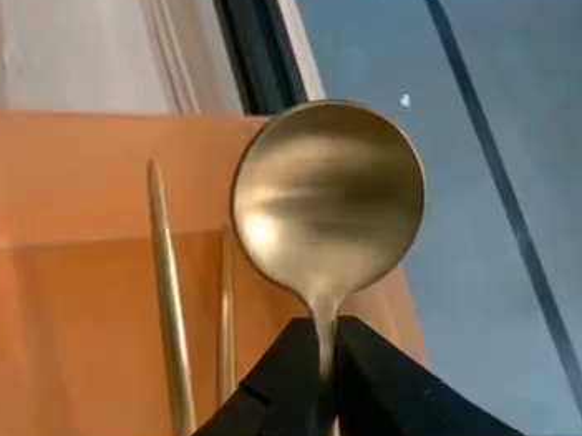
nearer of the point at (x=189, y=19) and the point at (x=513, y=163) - the point at (x=189, y=19)
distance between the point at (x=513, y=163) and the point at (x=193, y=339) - 173.1 centimetres
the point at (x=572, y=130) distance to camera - 196.5 centimetres
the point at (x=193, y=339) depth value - 17.9 centimetres
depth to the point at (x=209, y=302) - 18.6 centimetres
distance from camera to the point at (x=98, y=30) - 21.4 centimetres
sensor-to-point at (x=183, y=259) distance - 18.8 centimetres
